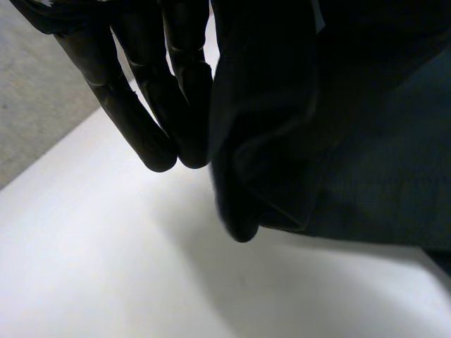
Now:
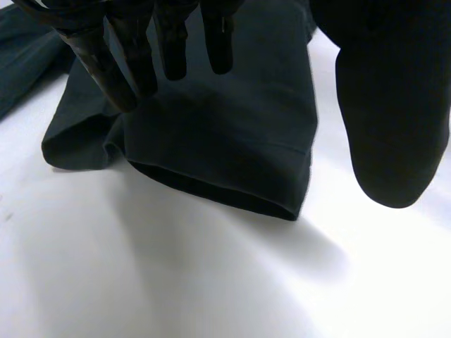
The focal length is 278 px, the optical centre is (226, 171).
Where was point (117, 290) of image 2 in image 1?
out of view
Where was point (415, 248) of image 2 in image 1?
out of view
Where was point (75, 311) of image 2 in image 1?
out of view
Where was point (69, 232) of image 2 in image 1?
out of view
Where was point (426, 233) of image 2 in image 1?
out of view
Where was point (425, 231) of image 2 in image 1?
out of view
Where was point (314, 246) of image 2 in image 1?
out of view
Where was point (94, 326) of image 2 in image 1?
out of view
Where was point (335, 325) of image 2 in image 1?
out of view
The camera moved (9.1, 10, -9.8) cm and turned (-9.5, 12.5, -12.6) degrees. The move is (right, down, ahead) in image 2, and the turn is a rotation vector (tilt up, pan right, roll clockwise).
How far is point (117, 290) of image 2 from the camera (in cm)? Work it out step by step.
Match in image 1: out of view, so can't triangulate
Depth by eye ≈ 28.3 cm
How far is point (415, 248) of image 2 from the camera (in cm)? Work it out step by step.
Match in image 1: out of view, so can't triangulate
Depth by eye ≈ 32.5 cm
